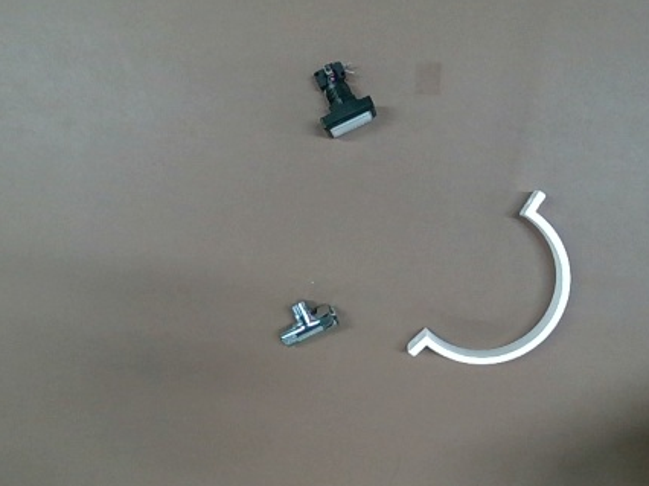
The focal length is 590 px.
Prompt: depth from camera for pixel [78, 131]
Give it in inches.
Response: 23.7 inches

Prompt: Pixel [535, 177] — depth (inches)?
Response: 22.1 inches

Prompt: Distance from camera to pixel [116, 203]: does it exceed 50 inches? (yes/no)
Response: No

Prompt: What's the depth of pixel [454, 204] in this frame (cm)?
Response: 57.0 centimeters

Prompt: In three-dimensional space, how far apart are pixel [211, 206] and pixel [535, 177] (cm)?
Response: 31.4 centimeters

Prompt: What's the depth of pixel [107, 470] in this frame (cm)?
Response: 62.6 centimeters

